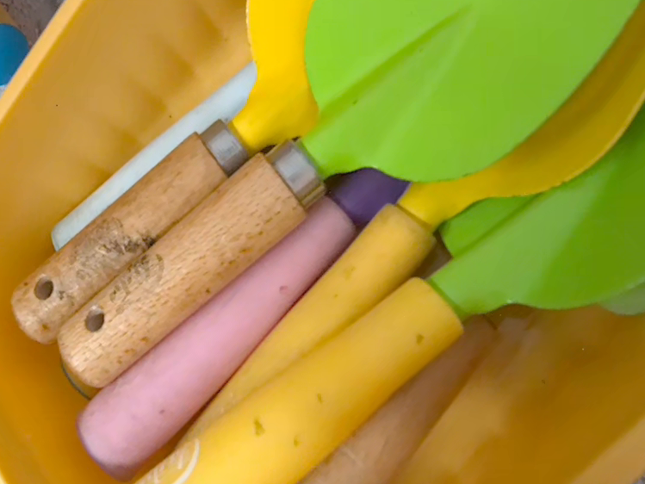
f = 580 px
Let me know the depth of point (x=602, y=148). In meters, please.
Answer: Roughly 0.144 m
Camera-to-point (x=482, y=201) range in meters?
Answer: Roughly 0.167 m
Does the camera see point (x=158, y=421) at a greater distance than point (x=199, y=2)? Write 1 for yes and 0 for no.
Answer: 0
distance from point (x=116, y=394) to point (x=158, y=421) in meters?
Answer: Roughly 0.015 m
